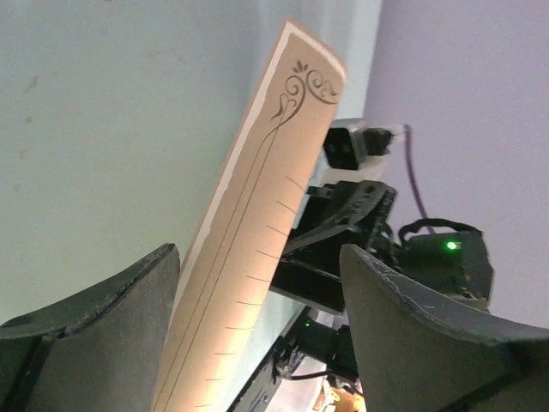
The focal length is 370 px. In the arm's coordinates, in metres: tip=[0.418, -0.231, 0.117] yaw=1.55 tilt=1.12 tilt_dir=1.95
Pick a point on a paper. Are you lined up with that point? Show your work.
Paper: at (231, 262)
Going straight down, the gripper lands at: (79, 197)
Offset right in the image ≈ 0.009 m
Offset up in the image ≈ -0.017 m
Image right, in the arm's axes = (cos(yaw), sin(yaw)) = (cos(1.55), sin(1.55)) = (0.021, 1.000)
Image up, in the arm's axes = (-sin(yaw), cos(yaw)) = (-1.000, 0.021)
Move = offset right × image right + offset up × image up = 0.009 × (0.021, 1.000) + (-0.017) × (-1.000, 0.021) = (0.017, 0.009) m
Goal = tip + move = (0.418, -0.231) + (0.017, 0.009) = (0.435, -0.222) m
Length of the move = √(0.017² + 0.009²) = 0.019 m
Lined up (within 0.02 m)? 0.019 < 0.02, so yes
